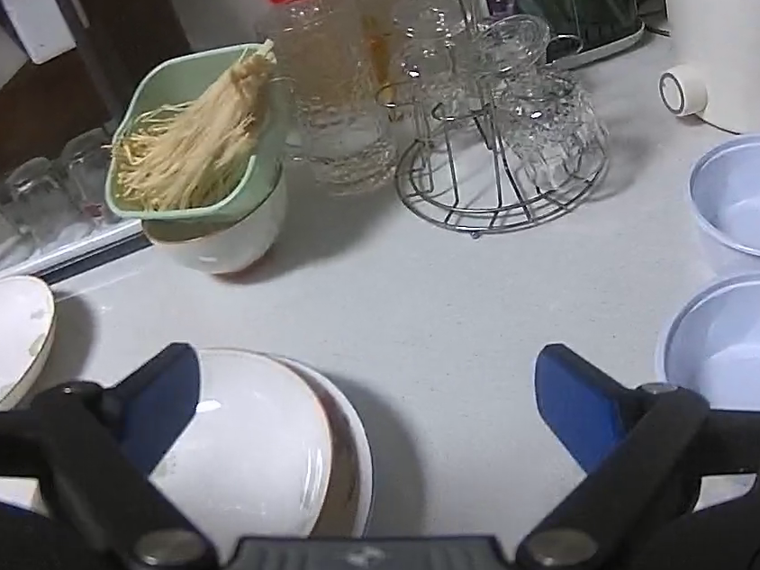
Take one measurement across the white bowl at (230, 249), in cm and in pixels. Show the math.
Actual span: about 9.2 cm
Opposite edges: (169, 254), (286, 212)
Span in the image = sqrt((286 - 169)^2 + (254 - 212)^2) = 124 px
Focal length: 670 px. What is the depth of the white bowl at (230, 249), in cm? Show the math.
Distance = focal length * actual span / span in the image = 670 * 9.2 / 124 = 49.7 cm
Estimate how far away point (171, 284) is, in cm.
52.9
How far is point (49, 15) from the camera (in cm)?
46.9
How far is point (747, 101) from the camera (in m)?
0.45
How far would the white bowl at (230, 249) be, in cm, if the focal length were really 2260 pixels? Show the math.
Distance = focal length * actual span / span in the image = 2260 * 9.2 / 124 = 167.7 cm
